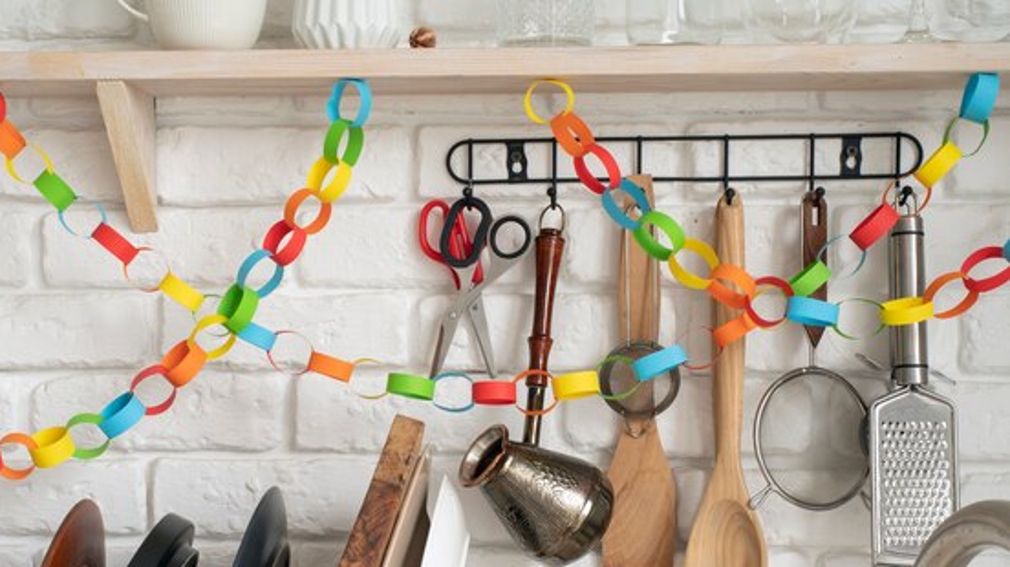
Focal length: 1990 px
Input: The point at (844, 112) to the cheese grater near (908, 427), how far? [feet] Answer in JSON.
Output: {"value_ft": 0.7}
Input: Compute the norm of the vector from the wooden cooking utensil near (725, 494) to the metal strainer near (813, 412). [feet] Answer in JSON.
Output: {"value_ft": 0.3}
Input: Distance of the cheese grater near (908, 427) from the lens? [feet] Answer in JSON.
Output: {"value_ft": 4.4}
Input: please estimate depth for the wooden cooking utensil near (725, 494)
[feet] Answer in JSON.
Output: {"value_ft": 4.5}
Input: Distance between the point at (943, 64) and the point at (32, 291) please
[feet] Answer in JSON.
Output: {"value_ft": 2.1}
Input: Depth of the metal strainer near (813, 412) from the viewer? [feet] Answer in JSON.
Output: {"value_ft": 4.5}
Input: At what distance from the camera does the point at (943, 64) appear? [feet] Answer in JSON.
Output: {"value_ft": 4.1}
